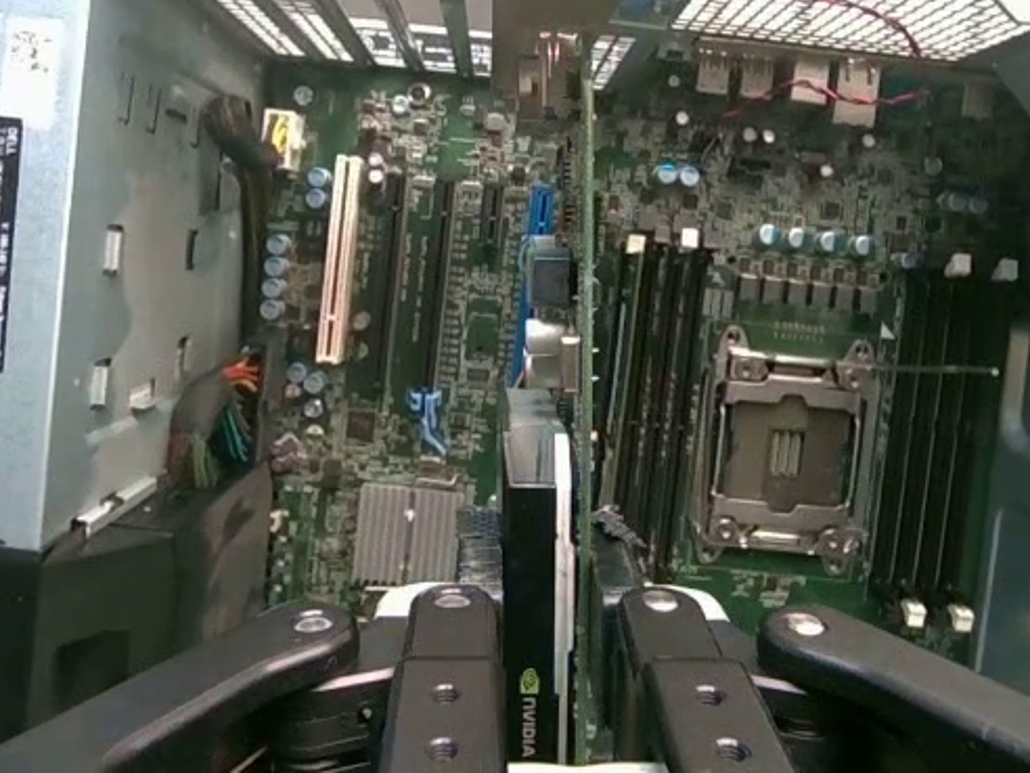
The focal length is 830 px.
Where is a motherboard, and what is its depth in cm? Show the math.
Location: (804, 264)
Edges: (261, 308), (1000, 365)
Size in the image = √((1000 − 261)² + (365 − 308)²) = 741 px
Real size ≈ 31.7 cm
Distance from the camera = focal length × real size / size in the image = 830 × 31.7 / 741 = 35.5 cm
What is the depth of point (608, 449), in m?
0.35
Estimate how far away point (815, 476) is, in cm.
35.2
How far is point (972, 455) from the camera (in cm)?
35.3
